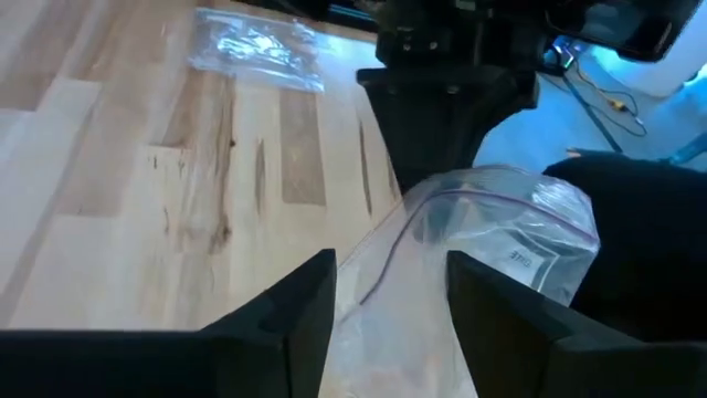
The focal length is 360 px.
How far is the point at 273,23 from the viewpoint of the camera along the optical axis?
51.5cm

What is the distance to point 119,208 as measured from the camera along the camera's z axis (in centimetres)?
29.2

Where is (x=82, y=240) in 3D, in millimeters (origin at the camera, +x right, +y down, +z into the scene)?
(-209, 29, 269)

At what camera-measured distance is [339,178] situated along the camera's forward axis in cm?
38.4

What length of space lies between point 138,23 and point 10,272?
0.325m

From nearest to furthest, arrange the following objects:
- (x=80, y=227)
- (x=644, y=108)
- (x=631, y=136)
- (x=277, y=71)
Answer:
(x=80, y=227)
(x=277, y=71)
(x=631, y=136)
(x=644, y=108)

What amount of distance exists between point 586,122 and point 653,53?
7.824 feet

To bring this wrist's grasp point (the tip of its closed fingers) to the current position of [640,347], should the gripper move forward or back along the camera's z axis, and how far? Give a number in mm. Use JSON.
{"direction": "back", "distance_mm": 70}

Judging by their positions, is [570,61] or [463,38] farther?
[570,61]

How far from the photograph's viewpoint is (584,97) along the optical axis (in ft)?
7.591

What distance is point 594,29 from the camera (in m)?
0.139

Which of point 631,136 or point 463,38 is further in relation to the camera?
point 631,136

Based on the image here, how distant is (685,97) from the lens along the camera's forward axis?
2818 millimetres

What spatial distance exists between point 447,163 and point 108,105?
1.158 feet

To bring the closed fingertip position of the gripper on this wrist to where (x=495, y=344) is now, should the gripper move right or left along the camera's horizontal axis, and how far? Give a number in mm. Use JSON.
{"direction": "right", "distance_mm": 18}

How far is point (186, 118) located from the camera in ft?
1.207

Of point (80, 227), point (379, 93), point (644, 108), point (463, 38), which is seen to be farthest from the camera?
point (644, 108)

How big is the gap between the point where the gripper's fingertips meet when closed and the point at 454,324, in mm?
26

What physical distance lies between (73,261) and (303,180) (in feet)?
0.650

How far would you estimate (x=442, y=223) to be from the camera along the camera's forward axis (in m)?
0.153

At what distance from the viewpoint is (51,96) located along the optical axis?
0.334 meters

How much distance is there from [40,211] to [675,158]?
8.172ft

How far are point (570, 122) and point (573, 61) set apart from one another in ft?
2.808

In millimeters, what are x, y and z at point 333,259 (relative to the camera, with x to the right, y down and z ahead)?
(-6, 15, 96)

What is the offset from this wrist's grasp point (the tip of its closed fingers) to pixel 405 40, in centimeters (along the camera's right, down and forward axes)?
(0.8, -7.8, 2.0)

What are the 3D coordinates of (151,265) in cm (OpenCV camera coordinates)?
(-15.8, 4.9, 27.4)
